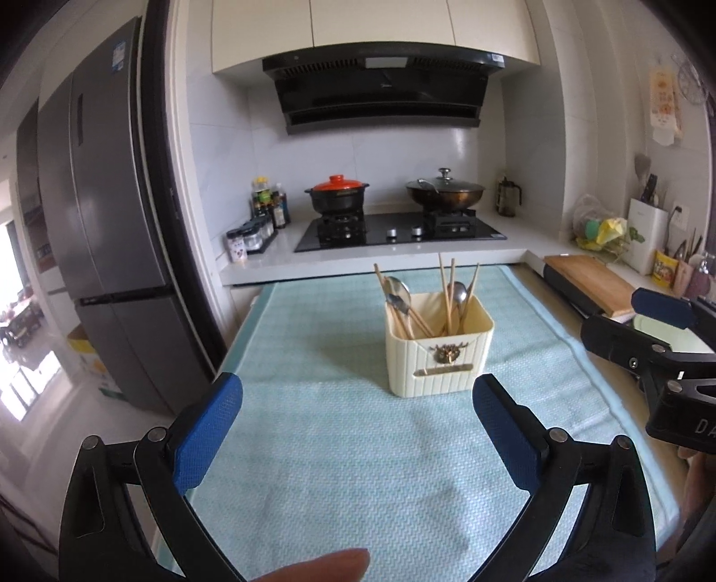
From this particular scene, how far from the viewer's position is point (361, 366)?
51.5 cm

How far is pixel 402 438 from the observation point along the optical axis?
1.216 ft

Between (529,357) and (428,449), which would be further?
(529,357)

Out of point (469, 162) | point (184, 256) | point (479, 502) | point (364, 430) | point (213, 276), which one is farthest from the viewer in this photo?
point (469, 162)

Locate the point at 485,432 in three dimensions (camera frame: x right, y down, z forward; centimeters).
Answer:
(19.6, 20.6, 34.9)

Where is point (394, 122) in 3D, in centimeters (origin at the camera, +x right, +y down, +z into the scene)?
(17.4, -77.3, 104.6)

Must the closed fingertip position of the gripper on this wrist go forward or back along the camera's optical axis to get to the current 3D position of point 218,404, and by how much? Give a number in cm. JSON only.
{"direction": "back", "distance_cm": 4.2}

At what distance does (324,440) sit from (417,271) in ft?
1.921

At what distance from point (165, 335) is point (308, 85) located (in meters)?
1.153

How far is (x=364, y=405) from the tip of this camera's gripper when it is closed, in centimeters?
33.7

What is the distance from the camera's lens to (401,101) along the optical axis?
94.7 centimetres

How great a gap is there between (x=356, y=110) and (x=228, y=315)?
987mm

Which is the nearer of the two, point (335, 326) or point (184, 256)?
point (335, 326)

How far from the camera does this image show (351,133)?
3.738 feet

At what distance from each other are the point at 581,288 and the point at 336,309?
2.134ft

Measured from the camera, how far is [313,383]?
0.479 metres

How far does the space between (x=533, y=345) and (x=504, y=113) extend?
1.235 metres

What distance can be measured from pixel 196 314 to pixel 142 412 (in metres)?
1.084

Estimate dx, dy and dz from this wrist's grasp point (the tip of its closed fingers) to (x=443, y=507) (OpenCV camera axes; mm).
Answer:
(110, 231, 130)

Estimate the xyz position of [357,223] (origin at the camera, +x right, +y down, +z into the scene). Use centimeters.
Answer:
(0.6, -28.1, 103.3)

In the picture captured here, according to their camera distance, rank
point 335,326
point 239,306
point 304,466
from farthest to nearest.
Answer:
point 239,306
point 335,326
point 304,466

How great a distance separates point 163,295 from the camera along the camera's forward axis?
32.30 inches

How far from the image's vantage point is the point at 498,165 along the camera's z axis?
118.4 centimetres

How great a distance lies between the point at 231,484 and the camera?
12.03 inches

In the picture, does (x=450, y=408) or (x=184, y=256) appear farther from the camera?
(x=184, y=256)

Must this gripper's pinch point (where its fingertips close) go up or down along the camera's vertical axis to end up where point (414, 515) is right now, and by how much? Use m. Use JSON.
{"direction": "down", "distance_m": 0.239}

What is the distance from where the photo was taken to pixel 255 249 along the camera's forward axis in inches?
37.44
